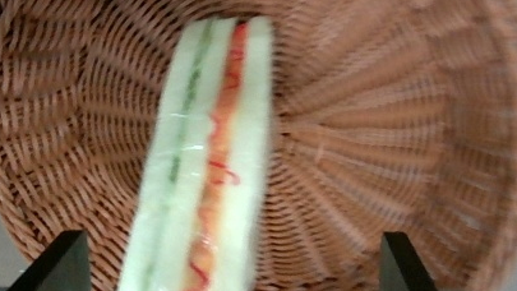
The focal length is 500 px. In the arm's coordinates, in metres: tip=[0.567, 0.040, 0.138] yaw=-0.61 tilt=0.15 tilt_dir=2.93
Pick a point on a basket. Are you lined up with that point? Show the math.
Basket: pixel (415, 114)
Spot straight below the gripper: (269, 156)
Gap right in the image ≈ 0.074 m
Gap up in the image ≈ 0.006 m
Image right, in the arm's axes = (cos(yaw), sin(yaw)) = (cos(-0.61), sin(-0.61)) = (0.820, -0.573)
Image up, in the arm's axes = (-sin(yaw), cos(yaw)) = (0.573, 0.820)
Move = gap right × image right + gap up × image up = 0.074 × (0.820, -0.573) + 0.006 × (0.573, 0.820) = (0.064, -0.037) m
Target = tip + move = (0.567, 0.040) + (0.064, -0.037) = (0.631, 0.003) m
Length of the move = √(0.064² + (-0.037)²) = 0.074 m
Lined up (within 0.02 m)? 0.074 ≥ 0.02, so no
